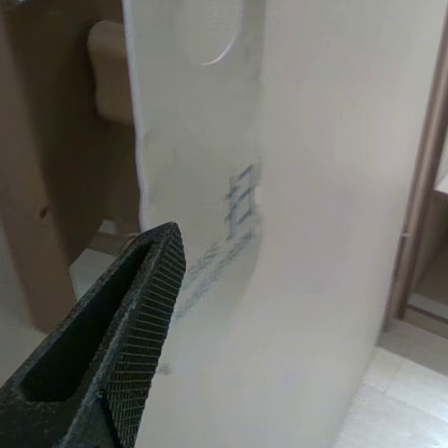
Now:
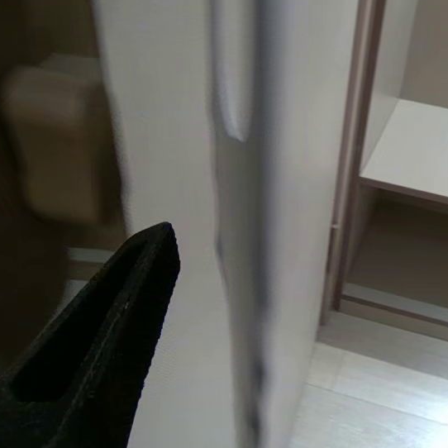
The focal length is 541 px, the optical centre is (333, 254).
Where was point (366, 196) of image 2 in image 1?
[441, 211]
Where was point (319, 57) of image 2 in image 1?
[395, 69]
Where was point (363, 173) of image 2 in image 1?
[438, 187]
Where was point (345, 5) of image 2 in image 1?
[430, 24]
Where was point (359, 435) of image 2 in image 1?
[405, 440]
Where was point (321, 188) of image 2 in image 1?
[391, 193]
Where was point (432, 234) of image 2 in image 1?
out of view
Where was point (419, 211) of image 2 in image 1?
out of view
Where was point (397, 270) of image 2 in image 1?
out of view
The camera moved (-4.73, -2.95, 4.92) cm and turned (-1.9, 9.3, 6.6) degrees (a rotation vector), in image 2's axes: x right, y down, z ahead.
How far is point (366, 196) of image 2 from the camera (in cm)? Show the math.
Same point in image 1: (441, 211)
Lens distortion: small
Without the rotation = (441, 211) rotated by (1.9, -9.3, -6.6) degrees = (346, 187)
Shift in x = 346 − 366 = -20 px
Pixels from centre = 346 − 333 = 13 px
Depth = (focal length × move right − pixels from centre × move ahead) ÷ shift = (541 × (-4.73) − 13 × 4.92) ÷ (-20) = (-2558.93 − 63.96) ÷ (-20) = -2622.89 ÷ (-20) = 131.1 cm
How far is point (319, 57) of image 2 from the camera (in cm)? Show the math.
Same point in image 1: (395, 69)
Lens distortion: small
Without the rotation = (395, 69) rotated by (1.9, -9.3, -6.6) degrees = (284, 48)
Shift in x = 284 − 319 = -35 px
Pixels from centre = 284 − 333 = -49 px
Depth = (focal length × move right − pixels from centre × move ahead) ÷ shift = (541 × (-4.73) − (-49) × 4.92) ÷ (-35) = (-2558.93 − (-241.08)) ÷ (-35) = -2317.85 ÷ (-35) = 66.2 cm
